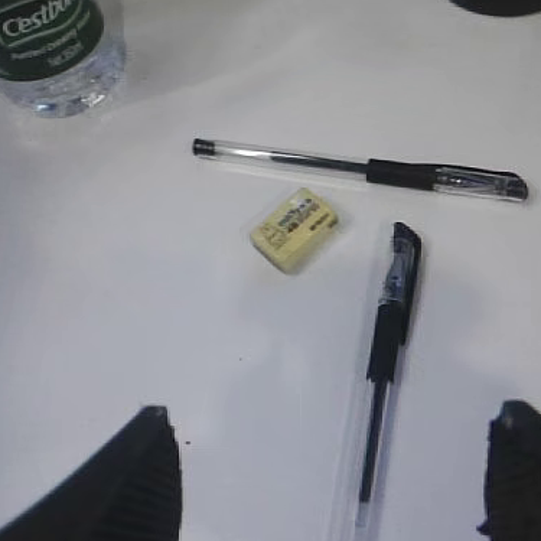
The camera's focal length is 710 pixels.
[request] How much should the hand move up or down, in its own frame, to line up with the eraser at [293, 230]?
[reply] Move the gripper 30mm down.
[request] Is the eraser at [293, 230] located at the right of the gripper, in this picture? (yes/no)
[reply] No
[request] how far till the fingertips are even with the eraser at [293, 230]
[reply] That'd be 174mm.
